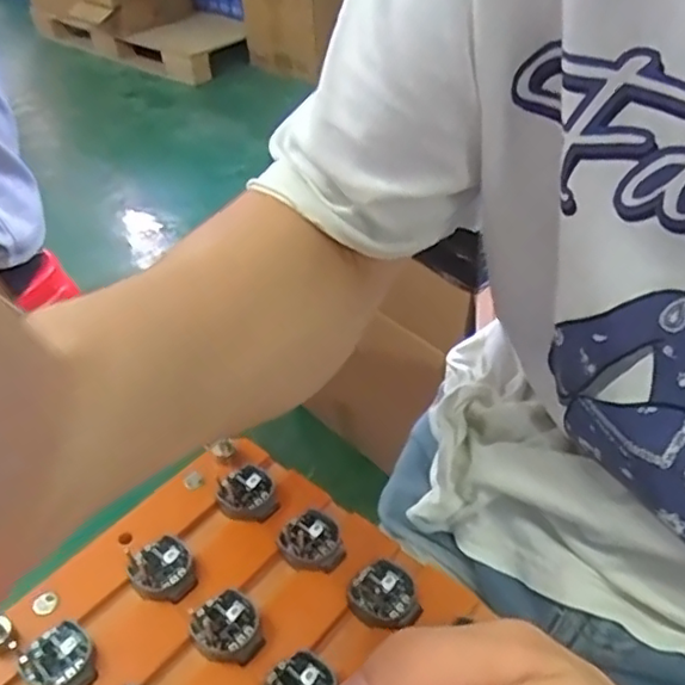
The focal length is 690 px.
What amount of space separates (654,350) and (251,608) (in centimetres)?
19.4

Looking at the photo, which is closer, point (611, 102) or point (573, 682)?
point (573, 682)

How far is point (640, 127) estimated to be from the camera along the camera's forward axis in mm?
239

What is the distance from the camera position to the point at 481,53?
252 millimetres

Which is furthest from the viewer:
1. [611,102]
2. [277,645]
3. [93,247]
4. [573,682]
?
[93,247]

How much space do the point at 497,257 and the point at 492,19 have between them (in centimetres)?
10.6

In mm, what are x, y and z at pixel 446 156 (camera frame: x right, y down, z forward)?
(42, -75, 278)

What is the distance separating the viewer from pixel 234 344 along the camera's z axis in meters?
0.21

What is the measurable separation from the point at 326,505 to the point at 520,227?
15.4 cm

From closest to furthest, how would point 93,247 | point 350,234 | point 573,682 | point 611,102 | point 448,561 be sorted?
point 573,682
point 611,102
point 350,234
point 448,561
point 93,247

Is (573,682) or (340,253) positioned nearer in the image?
(573,682)

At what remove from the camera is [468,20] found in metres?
0.24

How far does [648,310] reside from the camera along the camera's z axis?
0.889 feet

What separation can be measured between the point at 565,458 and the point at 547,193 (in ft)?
0.54

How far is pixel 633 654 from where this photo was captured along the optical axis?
14.03 inches

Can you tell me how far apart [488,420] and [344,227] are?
180 millimetres

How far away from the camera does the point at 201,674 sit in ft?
0.86

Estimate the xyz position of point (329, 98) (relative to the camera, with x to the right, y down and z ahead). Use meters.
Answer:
(-0.005, -0.100, 0.283)

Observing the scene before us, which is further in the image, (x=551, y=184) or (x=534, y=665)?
(x=551, y=184)

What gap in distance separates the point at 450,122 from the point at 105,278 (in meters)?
1.64

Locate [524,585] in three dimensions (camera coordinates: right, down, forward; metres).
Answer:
(0.106, 0.141, 0.401)

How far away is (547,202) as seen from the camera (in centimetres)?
29.3

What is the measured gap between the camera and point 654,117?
23.5 cm
